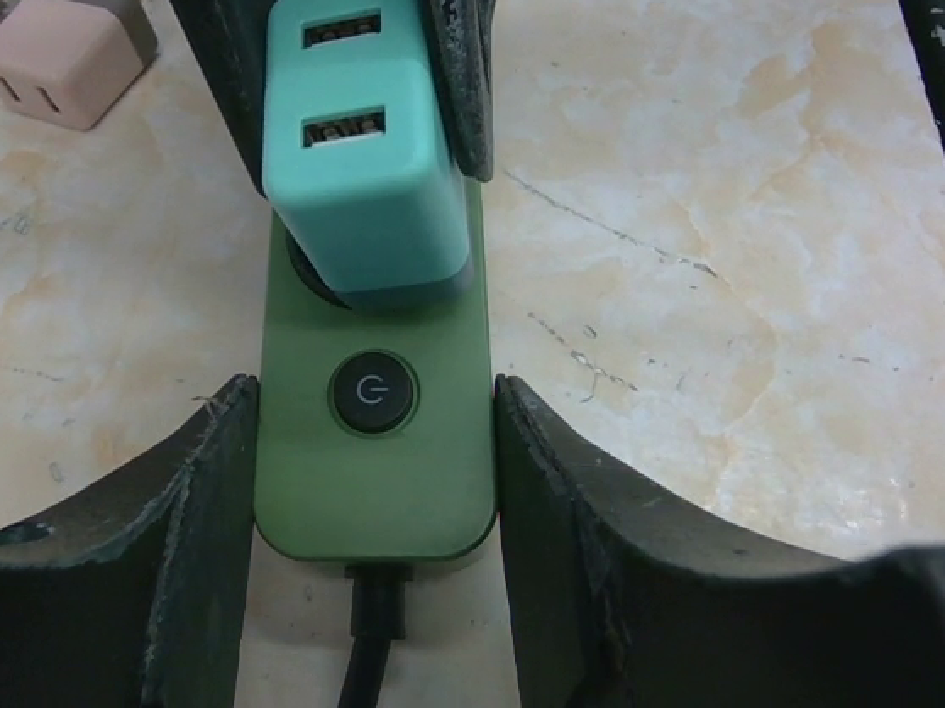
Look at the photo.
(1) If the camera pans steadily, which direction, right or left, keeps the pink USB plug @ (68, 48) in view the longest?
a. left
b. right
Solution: a
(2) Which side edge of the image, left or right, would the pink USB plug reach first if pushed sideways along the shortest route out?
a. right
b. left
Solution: b
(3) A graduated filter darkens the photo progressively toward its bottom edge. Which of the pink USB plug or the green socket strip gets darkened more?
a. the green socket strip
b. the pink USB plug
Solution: a
